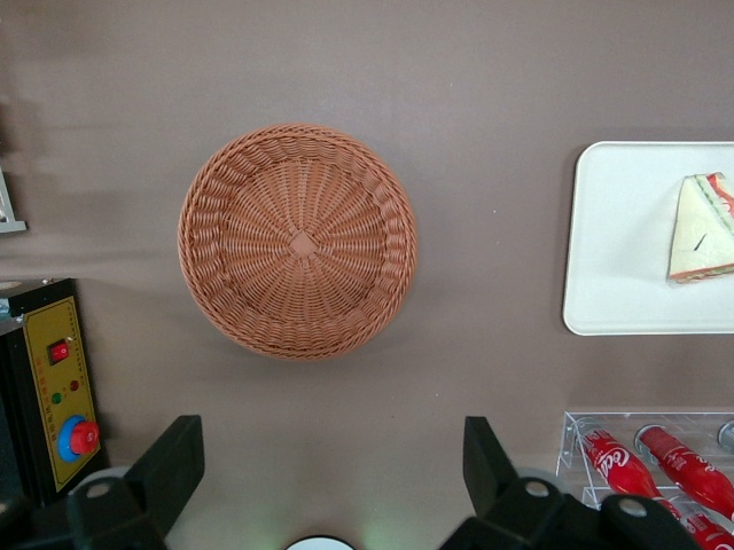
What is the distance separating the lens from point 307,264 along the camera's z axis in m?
0.59

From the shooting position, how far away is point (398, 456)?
0.67 m

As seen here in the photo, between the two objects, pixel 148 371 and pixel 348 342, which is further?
pixel 148 371

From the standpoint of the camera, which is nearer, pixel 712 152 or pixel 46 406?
pixel 46 406

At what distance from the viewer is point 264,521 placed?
693mm

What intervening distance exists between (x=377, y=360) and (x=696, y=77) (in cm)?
55.9

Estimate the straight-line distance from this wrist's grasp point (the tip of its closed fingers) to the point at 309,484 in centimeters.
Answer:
58.4

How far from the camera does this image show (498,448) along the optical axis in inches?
4.85

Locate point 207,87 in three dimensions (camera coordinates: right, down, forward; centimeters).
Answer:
(-20.5, -24.3, 55.5)

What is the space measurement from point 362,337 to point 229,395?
228 mm

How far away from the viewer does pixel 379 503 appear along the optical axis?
691 mm

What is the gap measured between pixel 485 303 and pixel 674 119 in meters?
0.34

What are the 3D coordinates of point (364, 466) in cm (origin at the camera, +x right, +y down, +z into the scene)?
(-0.9, 28.4, 67.6)

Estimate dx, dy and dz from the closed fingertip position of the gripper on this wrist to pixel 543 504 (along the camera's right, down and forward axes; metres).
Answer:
(0.051, -0.002, -0.065)

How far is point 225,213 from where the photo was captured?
0.57 metres

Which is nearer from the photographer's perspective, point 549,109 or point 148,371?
point 549,109

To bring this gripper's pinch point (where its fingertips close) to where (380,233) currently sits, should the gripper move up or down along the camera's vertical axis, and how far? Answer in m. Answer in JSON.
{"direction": "up", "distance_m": 0.115}

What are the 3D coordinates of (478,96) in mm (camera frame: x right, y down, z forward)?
(139, -236, 566)

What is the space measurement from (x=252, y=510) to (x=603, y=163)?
718 millimetres

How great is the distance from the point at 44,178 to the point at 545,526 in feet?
2.27

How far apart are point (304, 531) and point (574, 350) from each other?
19.68 inches

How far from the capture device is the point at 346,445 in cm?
66.7

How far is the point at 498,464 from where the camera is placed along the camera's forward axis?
4.56 inches

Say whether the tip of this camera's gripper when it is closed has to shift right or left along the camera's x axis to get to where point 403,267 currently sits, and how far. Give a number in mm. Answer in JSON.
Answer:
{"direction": "right", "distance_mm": 54}

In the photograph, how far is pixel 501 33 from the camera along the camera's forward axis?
1.808 feet
